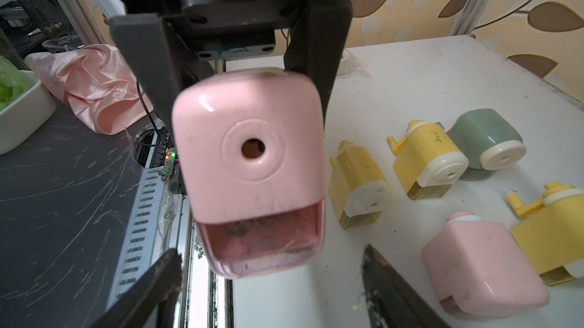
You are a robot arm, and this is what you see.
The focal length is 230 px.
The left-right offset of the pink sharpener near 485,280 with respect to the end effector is 18.3 centimeters right.
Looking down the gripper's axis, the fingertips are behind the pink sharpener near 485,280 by 6.0 centimeters.
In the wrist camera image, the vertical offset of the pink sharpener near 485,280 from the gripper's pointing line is 10.4 centimeters down.
